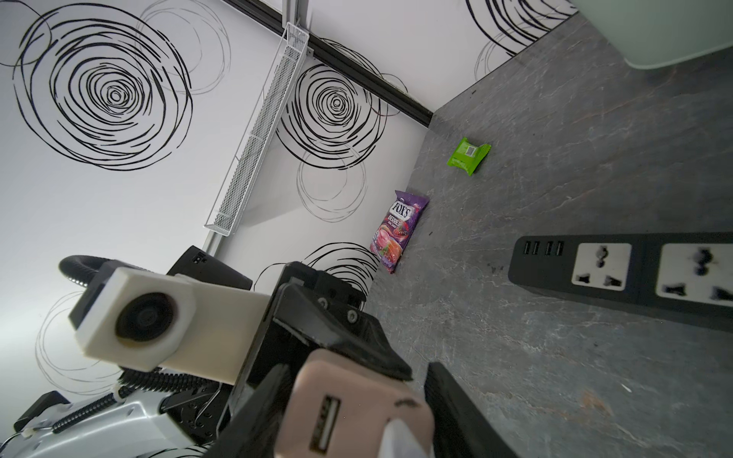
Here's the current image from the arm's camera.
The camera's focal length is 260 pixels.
Q1. How much do the fingers need to go left or right to get in line with the black power strip (cm)? No need to be exact. Positive means right.
A1. 19

Q2. How far am I from the pinkish cube charger plug, measured at the fingertips (cm)? No need to be exact.
A2. 3

Q3. What is the projected distance from the fingertips to the black power strip along the approach direction (cm)? No need to be exact.
A3. 8

